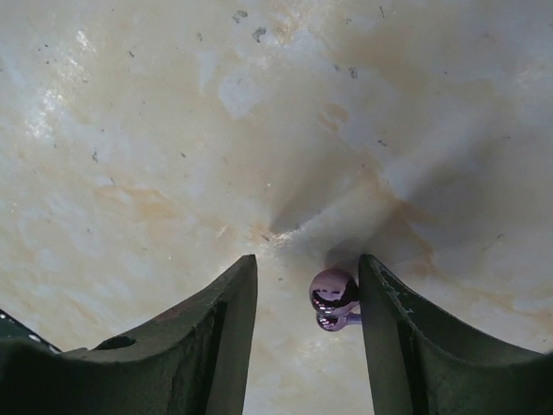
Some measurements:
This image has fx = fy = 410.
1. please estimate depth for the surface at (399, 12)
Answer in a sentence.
Seen from the camera, the surface at (399, 12) lies at a depth of 9.7 centimeters.
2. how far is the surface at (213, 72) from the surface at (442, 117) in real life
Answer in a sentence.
The distance of the surface at (442, 117) from the surface at (213, 72) is about 6.9 centimeters.
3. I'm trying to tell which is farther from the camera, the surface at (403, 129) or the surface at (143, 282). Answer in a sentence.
In terms of distance to the camera, between the surface at (403, 129) and the surface at (143, 282) the larger belongs to the surface at (143, 282).
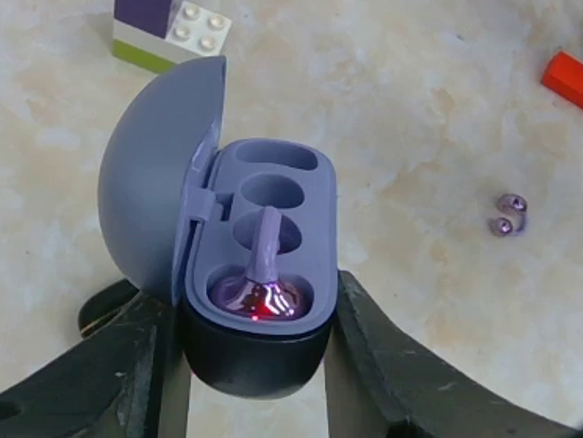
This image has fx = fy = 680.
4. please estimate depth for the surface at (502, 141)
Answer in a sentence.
Seen from the camera, the surface at (502, 141) lies at a depth of 47.4 centimeters.
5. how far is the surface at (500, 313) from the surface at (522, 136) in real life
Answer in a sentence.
The distance of the surface at (522, 136) from the surface at (500, 313) is about 13.1 centimeters.
